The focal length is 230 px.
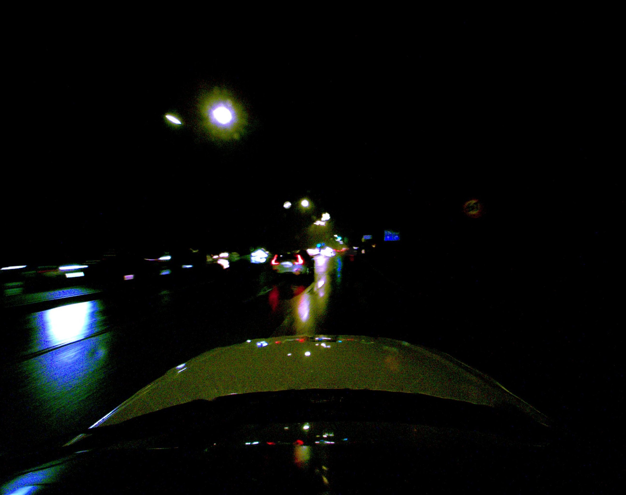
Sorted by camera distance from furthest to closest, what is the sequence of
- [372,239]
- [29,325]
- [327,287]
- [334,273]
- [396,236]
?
1. [372,239]
2. [396,236]
3. [334,273]
4. [327,287]
5. [29,325]

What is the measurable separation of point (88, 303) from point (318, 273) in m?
10.3

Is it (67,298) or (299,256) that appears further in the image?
(299,256)

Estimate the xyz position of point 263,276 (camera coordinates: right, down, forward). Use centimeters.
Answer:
(-297, 166, 1282)

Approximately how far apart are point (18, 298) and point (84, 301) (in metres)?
1.55

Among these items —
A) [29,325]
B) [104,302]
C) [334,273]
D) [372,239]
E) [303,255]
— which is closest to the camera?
[29,325]

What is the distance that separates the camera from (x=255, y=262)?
22752 mm

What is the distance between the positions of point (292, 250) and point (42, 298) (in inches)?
335

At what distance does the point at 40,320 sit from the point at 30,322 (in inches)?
5.4

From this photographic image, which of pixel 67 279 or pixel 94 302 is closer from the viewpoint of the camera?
pixel 94 302

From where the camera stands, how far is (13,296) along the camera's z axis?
21.6 feet

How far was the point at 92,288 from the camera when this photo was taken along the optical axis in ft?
26.2

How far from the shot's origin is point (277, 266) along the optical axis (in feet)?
36.8

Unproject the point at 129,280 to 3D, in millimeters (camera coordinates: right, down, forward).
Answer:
(-7925, 1437, 9875)

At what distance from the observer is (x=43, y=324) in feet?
15.5

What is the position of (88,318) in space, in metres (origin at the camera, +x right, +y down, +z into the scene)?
(-5.03, 1.57, 5.15)

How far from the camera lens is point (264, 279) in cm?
1141

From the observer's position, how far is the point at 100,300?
22.8ft

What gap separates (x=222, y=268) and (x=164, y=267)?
6.24 meters

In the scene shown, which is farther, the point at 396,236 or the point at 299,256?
the point at 396,236

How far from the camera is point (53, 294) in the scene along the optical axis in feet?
22.8

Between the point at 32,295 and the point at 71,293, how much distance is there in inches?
31.0

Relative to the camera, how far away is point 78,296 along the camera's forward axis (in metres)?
7.02
